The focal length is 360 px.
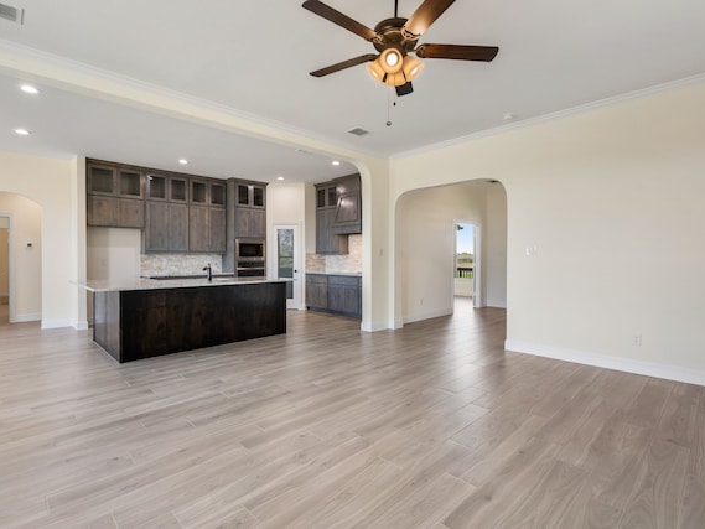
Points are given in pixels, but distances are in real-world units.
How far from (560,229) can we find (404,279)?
3083 millimetres

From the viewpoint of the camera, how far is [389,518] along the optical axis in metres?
1.79

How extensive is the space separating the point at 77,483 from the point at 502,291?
857 centimetres

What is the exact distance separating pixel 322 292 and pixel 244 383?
4.51 m

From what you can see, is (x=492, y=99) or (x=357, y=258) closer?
(x=492, y=99)

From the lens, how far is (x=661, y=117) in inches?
147

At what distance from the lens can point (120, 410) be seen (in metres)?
3.01

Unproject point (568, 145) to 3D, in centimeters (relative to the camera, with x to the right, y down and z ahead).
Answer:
(259, -143, 435)

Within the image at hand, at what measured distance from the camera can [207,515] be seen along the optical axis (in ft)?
5.93

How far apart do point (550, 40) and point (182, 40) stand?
291 cm

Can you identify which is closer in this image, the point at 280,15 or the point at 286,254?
the point at 280,15

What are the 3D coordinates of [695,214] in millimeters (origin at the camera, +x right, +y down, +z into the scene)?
(3394, -490, 3578)

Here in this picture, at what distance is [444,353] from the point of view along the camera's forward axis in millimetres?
4755

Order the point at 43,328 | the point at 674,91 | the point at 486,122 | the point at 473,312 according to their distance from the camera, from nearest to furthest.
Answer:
the point at 674,91, the point at 486,122, the point at 43,328, the point at 473,312

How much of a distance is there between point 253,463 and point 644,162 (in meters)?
4.65

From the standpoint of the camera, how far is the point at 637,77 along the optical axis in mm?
3475

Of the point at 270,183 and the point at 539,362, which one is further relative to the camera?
the point at 270,183

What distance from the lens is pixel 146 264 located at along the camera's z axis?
296 inches

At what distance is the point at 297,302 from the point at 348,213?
8.55 ft

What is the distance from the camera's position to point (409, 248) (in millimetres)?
7150

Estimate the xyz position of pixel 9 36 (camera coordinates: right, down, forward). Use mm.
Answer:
(-2670, -1775, 2850)

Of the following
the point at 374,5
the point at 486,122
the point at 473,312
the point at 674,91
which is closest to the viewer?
the point at 374,5

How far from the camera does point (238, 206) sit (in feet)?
26.4
